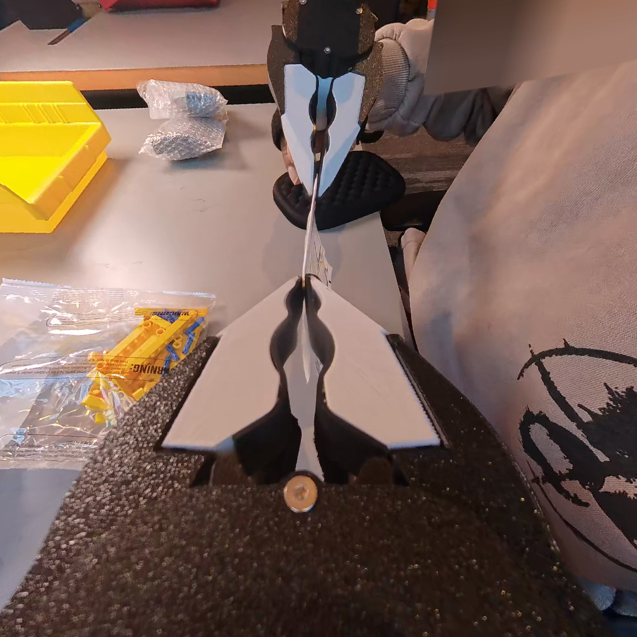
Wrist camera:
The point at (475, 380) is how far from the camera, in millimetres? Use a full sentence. From the viewpoint of this photo, the point at (475, 380) is 248 millimetres away.
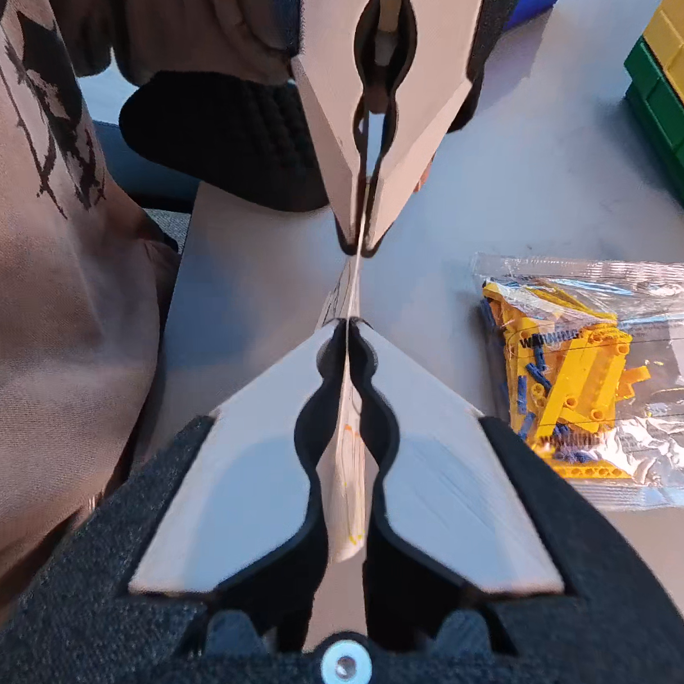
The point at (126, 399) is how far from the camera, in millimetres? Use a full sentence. From the viewpoint of this photo, the point at (126, 399) is 232 millimetres away.
